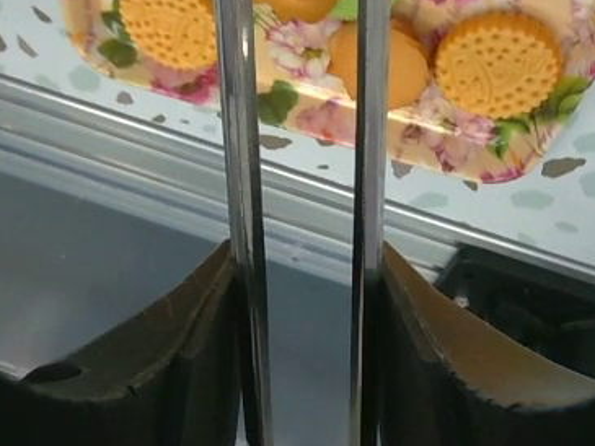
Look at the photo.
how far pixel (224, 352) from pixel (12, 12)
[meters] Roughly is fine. 0.26
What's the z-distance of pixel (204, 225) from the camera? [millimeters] 405
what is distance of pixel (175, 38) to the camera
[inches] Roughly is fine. 11
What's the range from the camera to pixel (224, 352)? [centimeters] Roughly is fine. 11
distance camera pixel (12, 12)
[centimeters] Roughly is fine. 30
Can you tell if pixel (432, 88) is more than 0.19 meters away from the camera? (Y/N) Y
